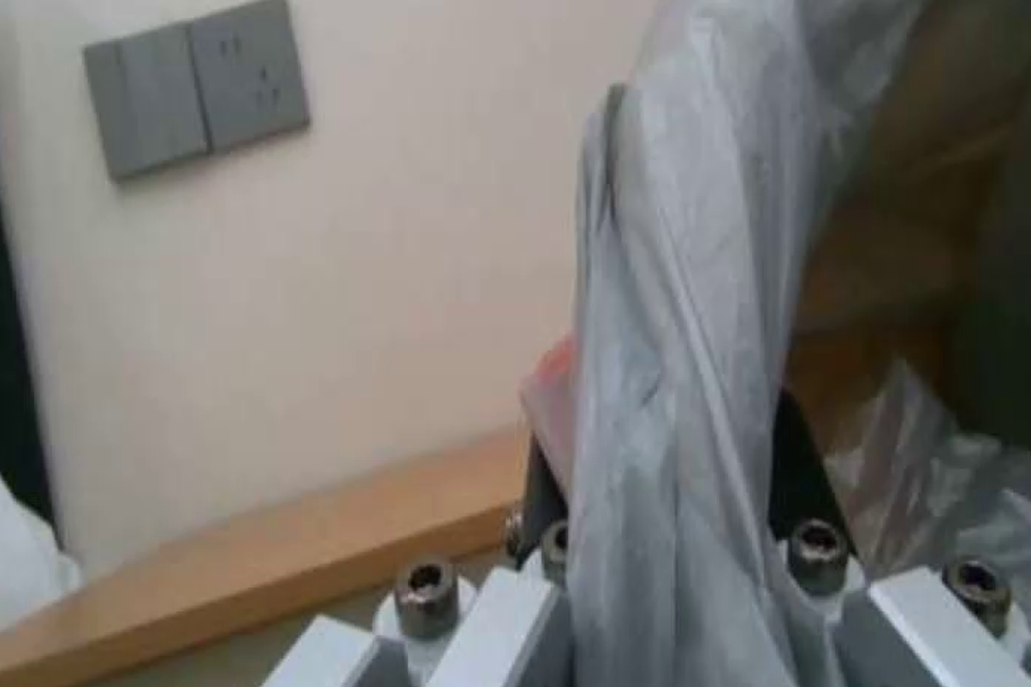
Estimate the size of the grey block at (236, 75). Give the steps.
True size ≈ 8.3 cm
Edges: (199, 83), (298, 62)
Size in pixels = √((298 − 199)² + (83 − 62)²) = 101 px
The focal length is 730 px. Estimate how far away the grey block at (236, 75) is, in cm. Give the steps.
Depth = focal length × true size / size in pixels = 730 × 8.3 / 101 = 60.0 cm
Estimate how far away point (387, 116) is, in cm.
63.6
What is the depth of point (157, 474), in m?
0.618
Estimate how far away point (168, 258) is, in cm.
61.7
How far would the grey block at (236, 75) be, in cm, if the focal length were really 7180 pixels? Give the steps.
Depth = focal length × true size / size in pixels = 7180 × 8.3 / 101 = 590.0 cm
